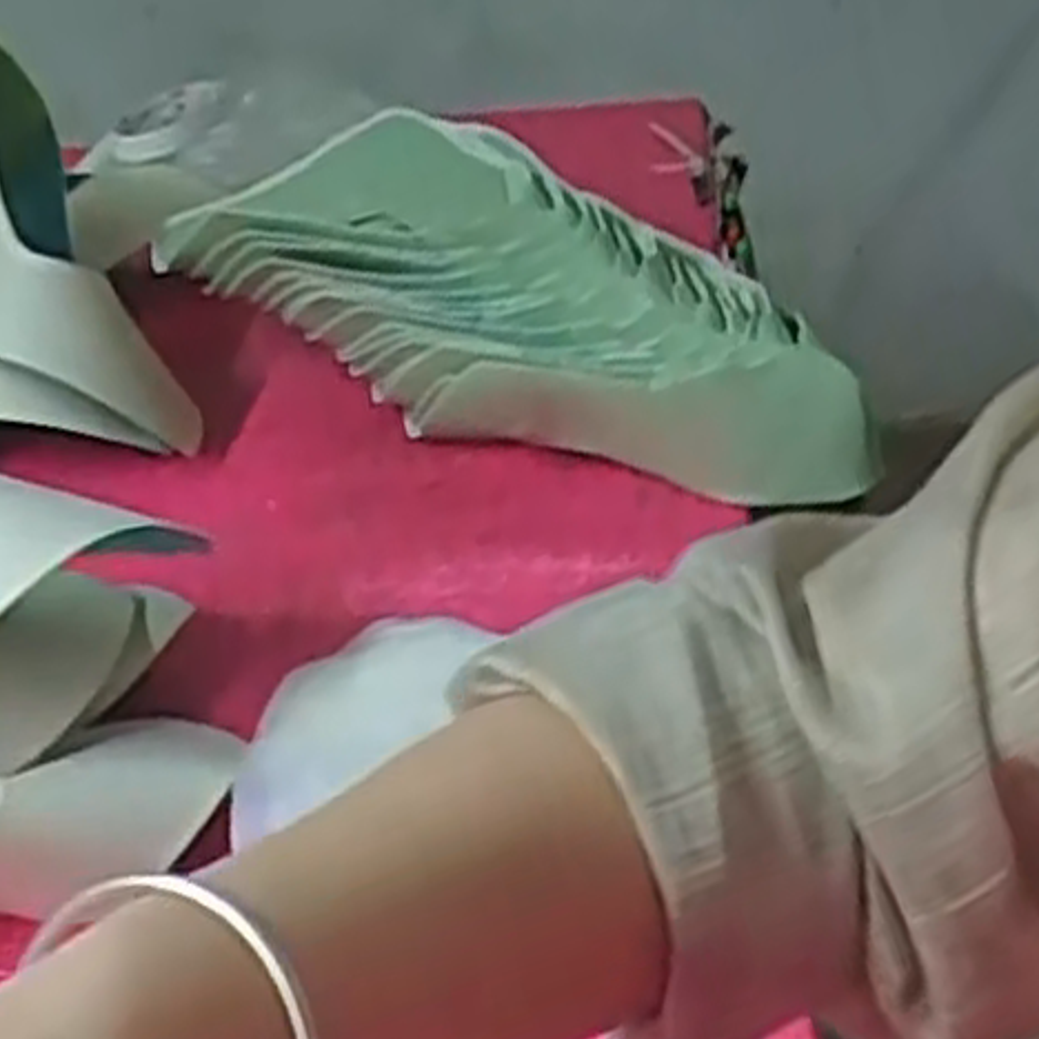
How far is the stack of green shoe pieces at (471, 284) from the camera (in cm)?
74.2
